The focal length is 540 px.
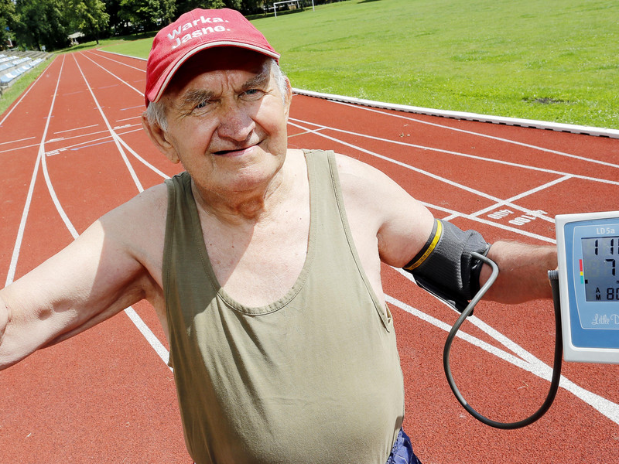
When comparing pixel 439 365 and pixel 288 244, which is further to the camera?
pixel 439 365

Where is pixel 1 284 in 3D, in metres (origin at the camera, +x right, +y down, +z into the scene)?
(-3.13, 0.54, 5.17)

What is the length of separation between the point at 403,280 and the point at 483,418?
3082mm

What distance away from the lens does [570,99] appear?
986cm

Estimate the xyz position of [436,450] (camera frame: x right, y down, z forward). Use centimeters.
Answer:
(69, 120, 301)

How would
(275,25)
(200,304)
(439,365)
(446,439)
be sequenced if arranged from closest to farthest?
1. (200,304)
2. (446,439)
3. (439,365)
4. (275,25)

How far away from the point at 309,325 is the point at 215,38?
2.27 ft

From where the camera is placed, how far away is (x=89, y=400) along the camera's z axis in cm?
354

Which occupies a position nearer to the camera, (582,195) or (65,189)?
(582,195)

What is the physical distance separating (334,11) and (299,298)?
46.6 meters

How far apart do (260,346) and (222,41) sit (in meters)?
0.70

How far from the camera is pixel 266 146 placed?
132cm

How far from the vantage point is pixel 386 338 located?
4.31ft

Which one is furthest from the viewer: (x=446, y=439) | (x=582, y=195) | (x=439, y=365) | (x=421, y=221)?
(x=582, y=195)

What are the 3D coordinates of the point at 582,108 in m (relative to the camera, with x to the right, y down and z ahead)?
(4.40, -2.01, 9.17)

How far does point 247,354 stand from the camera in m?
1.20

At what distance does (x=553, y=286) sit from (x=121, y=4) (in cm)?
7028

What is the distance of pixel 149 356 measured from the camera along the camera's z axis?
3.96m

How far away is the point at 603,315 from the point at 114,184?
7.80m

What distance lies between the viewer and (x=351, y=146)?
8.78m

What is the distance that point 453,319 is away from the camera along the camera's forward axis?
4.08 metres

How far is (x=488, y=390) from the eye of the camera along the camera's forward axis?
338cm

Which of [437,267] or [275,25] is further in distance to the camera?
[275,25]
